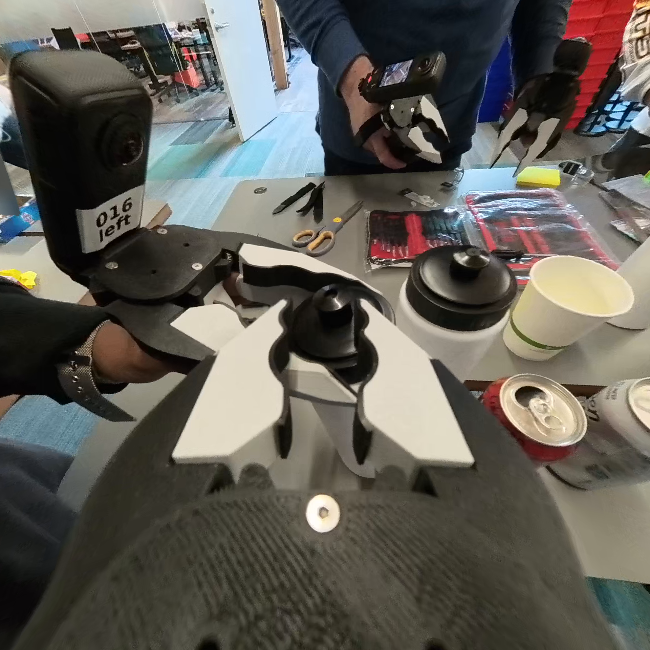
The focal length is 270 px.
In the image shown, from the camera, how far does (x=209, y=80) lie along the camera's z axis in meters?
4.591

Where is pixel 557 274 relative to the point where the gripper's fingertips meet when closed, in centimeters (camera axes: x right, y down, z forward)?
(27.6, -4.6, 17.0)

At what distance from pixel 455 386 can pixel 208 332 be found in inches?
4.44

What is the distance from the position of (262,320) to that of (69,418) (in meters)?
1.645

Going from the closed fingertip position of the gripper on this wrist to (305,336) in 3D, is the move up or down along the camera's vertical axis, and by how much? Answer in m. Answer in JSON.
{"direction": "down", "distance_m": 0.021}

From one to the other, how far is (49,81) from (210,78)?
631.6cm

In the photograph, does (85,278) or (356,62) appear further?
(356,62)

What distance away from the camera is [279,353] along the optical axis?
10.1 cm

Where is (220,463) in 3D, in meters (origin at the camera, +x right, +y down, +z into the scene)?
(-0.024, 0.032, 0.062)

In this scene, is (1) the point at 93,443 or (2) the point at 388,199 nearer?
(1) the point at 93,443

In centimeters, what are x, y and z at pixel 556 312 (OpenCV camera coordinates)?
(23.8, -1.3, 28.0)

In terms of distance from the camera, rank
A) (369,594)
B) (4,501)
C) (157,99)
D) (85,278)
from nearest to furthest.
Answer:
(369,594), (85,278), (4,501), (157,99)

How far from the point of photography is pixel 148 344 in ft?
0.415

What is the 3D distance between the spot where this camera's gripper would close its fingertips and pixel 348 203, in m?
0.545

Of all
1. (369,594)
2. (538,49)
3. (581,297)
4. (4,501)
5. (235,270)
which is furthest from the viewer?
(538,49)

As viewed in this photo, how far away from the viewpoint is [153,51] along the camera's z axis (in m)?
3.949

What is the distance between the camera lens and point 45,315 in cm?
18.1

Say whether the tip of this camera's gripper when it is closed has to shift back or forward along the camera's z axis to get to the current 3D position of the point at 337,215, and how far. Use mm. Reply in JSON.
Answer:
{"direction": "forward", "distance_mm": 448}

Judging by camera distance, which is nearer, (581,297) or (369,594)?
(369,594)

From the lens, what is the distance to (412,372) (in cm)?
8.7

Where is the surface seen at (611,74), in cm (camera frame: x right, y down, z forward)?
(244.6, -213.7, 232.7)

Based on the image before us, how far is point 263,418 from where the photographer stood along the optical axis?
0.072 meters

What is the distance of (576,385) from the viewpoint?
330 millimetres

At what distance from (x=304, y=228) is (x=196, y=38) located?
5.374 m

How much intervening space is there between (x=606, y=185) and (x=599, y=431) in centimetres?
63.7

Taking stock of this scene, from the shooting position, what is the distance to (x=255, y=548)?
45 mm

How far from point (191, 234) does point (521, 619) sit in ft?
0.670
